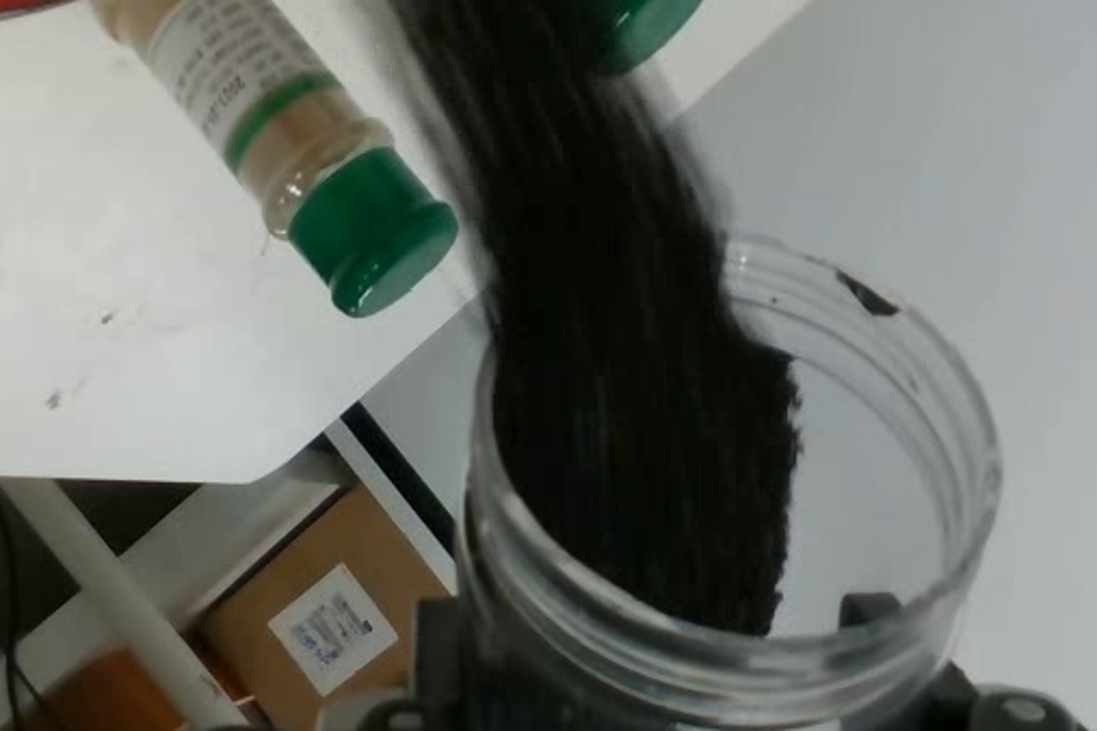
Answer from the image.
Could you tell me the width of the green cap at pixel 368,228? A rough figure will do.
0.03 metres
